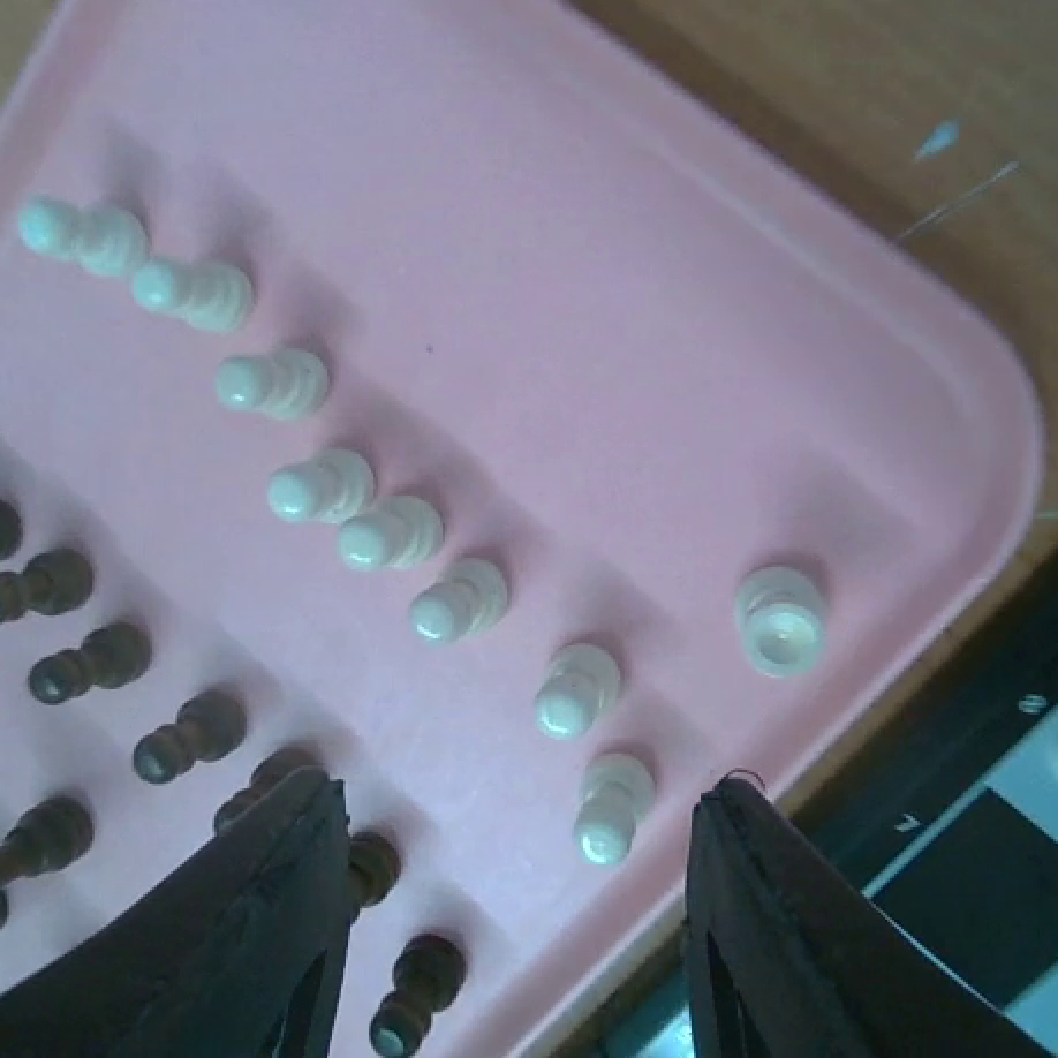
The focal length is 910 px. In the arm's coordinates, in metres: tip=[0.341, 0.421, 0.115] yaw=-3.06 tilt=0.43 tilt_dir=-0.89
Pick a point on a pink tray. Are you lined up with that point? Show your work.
Pink tray: pixel (658, 376)
Spot straight below the gripper: (645, 623)
Gap right in the picture ≈ 0.001 m
Gap up in the picture ≈ 0.051 m
Picture right, in the arm's axes = (cos(yaw), sin(yaw)) = (cos(-3.06), sin(-3.06)) = (-0.997, -0.082)
Picture up, in the arm's axes = (-sin(yaw), cos(yaw)) = (0.082, -0.997)
Move = gap right · picture right + gap up · picture up = 0.001 · (-0.997, -0.082) + 0.051 · (0.082, -0.997) = (0.003, -0.051) m
New position = tip + move = (0.341, 0.421) + (0.003, -0.051) = (0.344, 0.370) m
Length of the move = √(0.003² + (-0.051)²) = 0.051 m
Lined up (within 0.02 m)? 0.051 ≥ 0.02, so no
